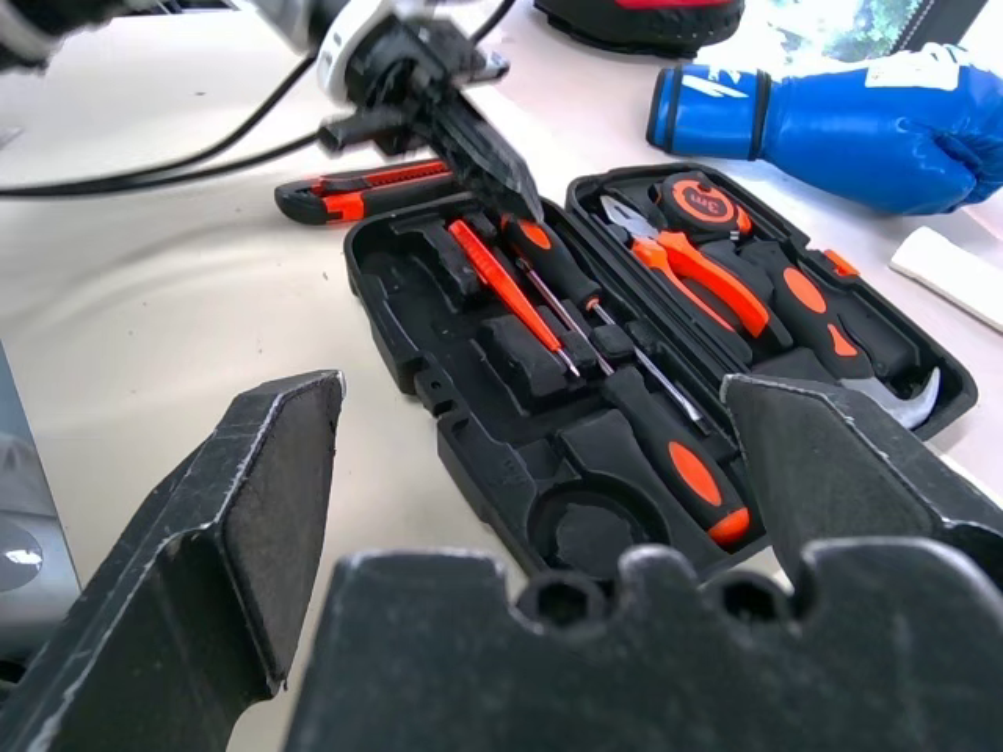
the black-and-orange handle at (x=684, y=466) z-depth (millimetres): 255
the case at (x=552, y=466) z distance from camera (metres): 0.255
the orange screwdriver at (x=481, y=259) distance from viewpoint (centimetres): 32.1
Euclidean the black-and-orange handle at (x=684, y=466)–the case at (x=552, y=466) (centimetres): 5.5
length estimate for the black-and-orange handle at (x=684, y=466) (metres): 0.087
